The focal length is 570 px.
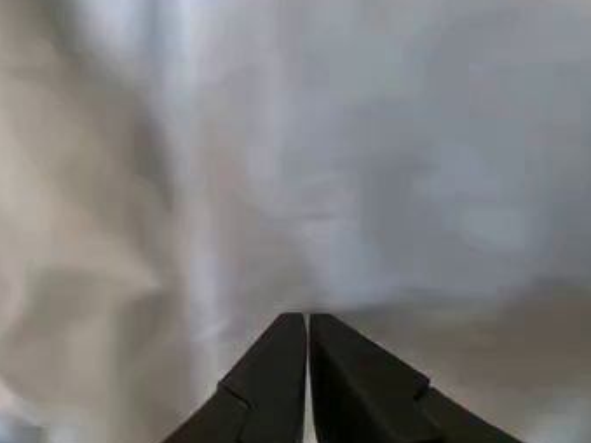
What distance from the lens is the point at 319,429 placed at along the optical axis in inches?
3.47

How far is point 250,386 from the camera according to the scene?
2.86 inches

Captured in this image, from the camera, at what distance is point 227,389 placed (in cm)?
7.1

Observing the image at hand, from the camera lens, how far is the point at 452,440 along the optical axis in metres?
0.06

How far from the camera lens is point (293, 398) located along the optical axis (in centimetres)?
7.0

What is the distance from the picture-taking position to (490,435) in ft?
0.20

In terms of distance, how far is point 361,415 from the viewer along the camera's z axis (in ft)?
0.22

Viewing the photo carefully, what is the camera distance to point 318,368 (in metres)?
0.09

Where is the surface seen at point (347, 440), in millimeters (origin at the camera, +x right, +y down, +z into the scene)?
(7, 29, 74)

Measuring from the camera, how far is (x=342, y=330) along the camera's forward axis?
95mm
